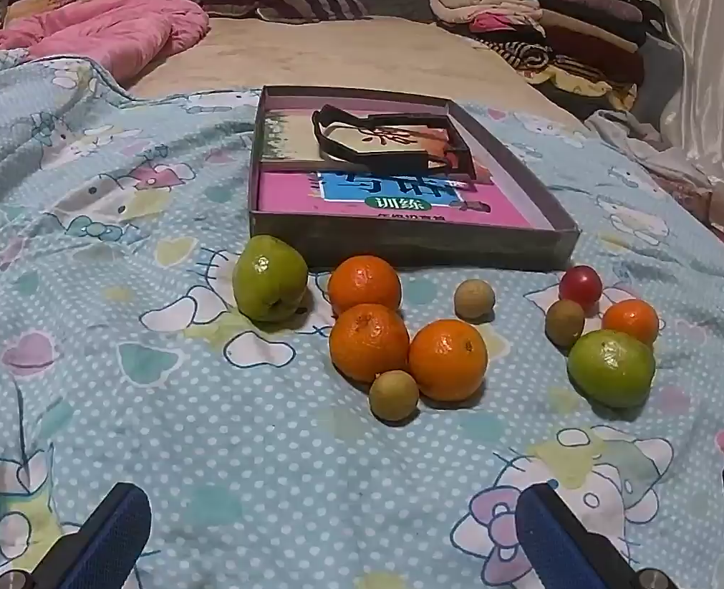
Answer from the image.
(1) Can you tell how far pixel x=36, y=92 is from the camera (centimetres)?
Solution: 35.3
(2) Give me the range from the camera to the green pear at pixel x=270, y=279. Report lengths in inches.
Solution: 8.6
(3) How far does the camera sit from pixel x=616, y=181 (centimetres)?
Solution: 47.4
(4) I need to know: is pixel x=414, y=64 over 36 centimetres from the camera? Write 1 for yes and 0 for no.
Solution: 1
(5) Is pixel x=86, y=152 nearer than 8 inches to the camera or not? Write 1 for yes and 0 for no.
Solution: 0
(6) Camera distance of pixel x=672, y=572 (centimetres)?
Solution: 14.0
